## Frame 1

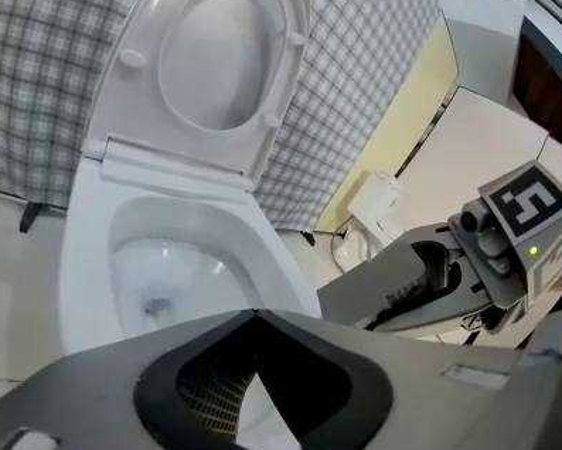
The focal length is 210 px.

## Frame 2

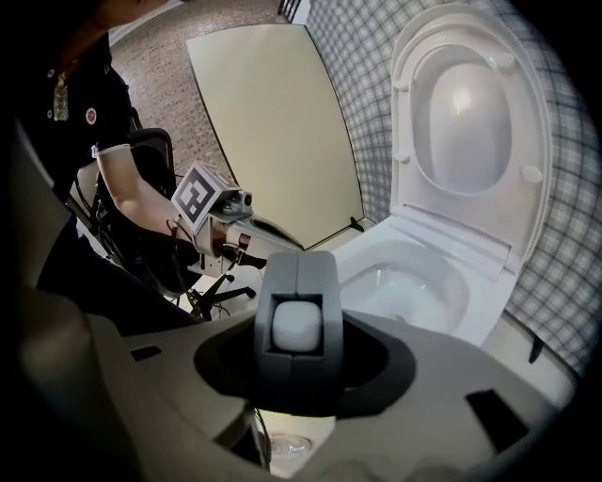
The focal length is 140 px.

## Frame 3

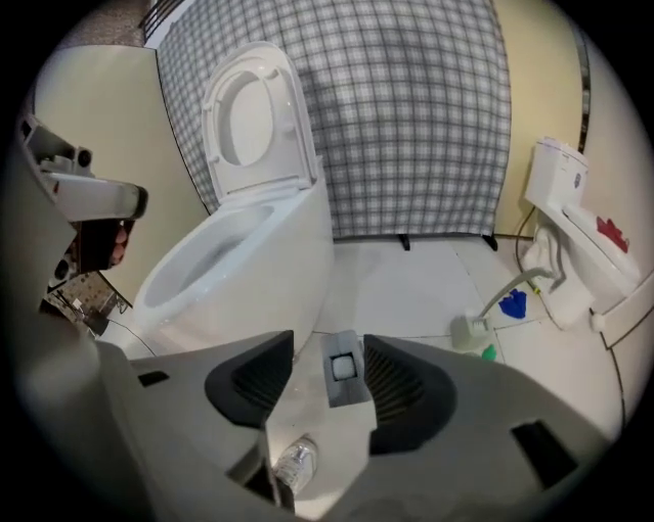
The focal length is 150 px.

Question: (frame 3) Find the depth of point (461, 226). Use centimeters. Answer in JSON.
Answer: {"estimate_cm": 67.6}

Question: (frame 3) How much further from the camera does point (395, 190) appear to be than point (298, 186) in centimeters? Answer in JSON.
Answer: {"estimate_cm": 23.3}

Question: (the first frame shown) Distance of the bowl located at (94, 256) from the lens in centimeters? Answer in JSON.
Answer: {"estimate_cm": 17.6}

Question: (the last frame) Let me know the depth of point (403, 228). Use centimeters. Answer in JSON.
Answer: {"estimate_cm": 76.8}

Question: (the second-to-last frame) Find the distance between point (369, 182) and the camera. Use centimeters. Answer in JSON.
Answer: {"estimate_cm": 96.1}

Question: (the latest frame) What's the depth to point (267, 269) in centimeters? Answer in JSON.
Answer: {"estimate_cm": 27.1}

